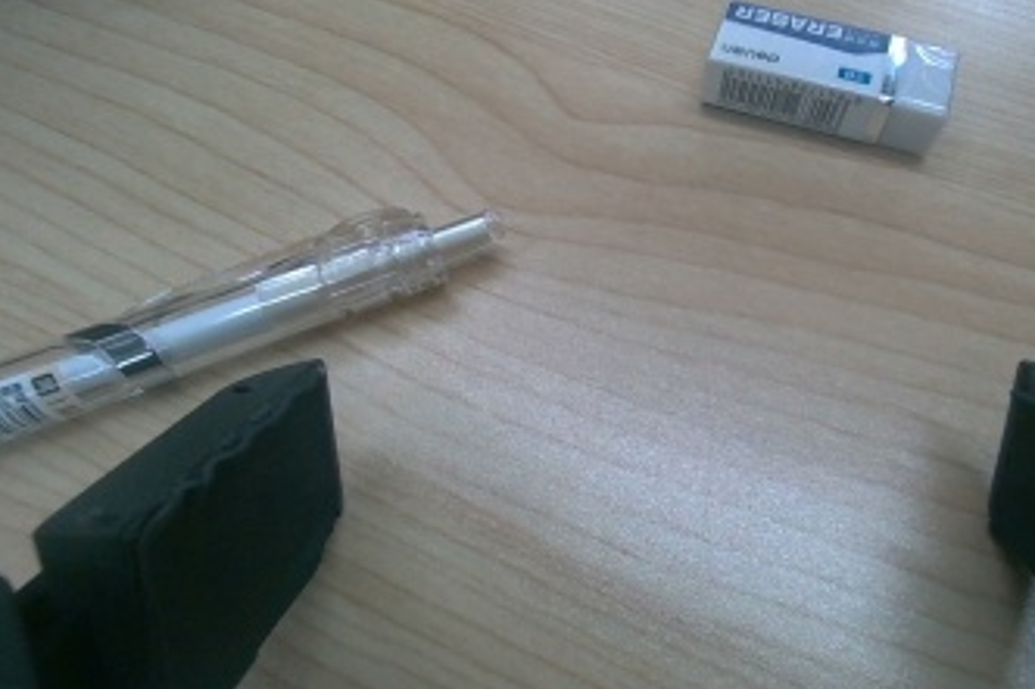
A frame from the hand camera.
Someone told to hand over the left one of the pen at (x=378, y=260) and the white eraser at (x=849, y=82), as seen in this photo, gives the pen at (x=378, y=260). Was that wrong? No
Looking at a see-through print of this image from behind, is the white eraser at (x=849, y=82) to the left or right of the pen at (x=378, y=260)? Left
